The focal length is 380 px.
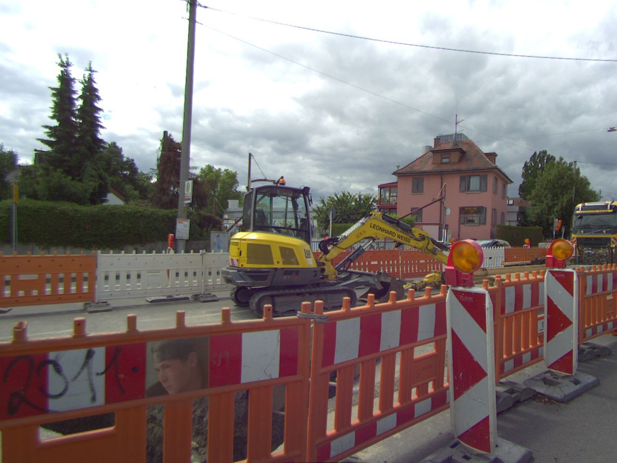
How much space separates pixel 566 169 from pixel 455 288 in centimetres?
4971

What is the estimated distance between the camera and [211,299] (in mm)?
8811

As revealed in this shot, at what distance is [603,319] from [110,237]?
16077 millimetres

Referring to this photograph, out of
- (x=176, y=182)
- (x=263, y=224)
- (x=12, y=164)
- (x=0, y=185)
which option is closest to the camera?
(x=263, y=224)

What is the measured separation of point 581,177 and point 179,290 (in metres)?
57.1

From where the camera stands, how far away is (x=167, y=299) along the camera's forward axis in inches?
339

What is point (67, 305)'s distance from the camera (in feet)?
26.4

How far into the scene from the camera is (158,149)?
19506 millimetres

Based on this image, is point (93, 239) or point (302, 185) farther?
point (93, 239)

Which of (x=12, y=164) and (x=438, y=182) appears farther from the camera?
(x=438, y=182)

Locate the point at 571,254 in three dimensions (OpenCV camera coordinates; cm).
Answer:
(1250, 107, 1741)

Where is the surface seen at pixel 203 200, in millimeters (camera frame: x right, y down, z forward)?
(-5463, -1573, 20159)

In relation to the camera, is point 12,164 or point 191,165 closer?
point 191,165

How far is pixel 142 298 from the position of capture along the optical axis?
8.87m

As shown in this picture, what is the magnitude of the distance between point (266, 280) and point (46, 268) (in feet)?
14.0

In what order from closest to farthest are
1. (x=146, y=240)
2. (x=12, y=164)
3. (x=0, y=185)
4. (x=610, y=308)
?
(x=610, y=308), (x=146, y=240), (x=0, y=185), (x=12, y=164)

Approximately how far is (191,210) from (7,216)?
21.0ft

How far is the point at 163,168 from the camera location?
1913 centimetres

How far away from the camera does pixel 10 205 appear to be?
45.3ft

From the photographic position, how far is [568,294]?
3.88m

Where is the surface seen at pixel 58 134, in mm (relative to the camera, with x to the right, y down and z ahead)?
(-12283, -4594, 19405)

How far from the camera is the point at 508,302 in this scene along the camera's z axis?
3658mm

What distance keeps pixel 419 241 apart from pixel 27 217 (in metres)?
14.0
